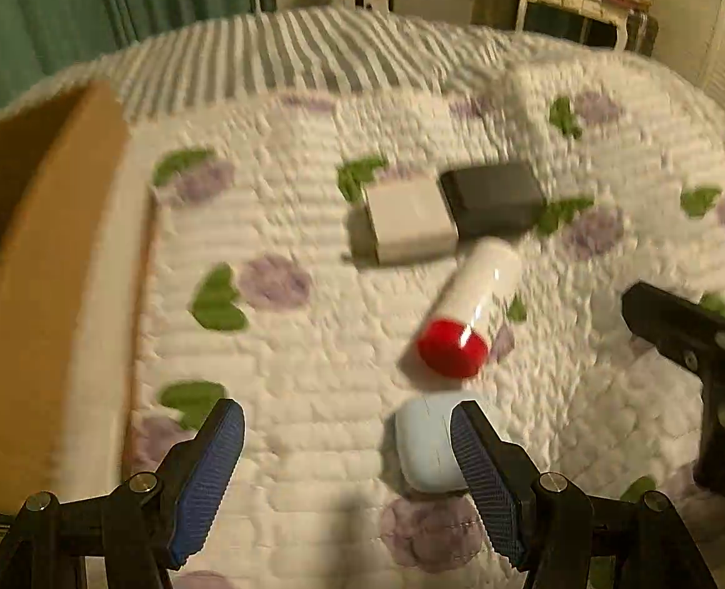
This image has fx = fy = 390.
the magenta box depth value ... No magenta box visible
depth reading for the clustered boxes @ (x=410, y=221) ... 232mm
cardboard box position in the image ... (x=48, y=268)
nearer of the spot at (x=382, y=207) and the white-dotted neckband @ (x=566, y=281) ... No white-dotted neckband visible
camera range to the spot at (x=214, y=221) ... 237mm
